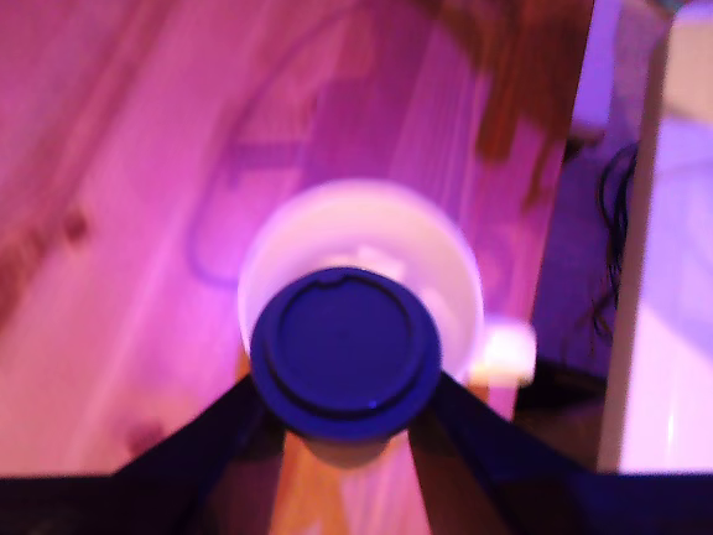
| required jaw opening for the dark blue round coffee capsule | 3.0 cm |
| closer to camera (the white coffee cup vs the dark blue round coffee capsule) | The dark blue round coffee capsule |
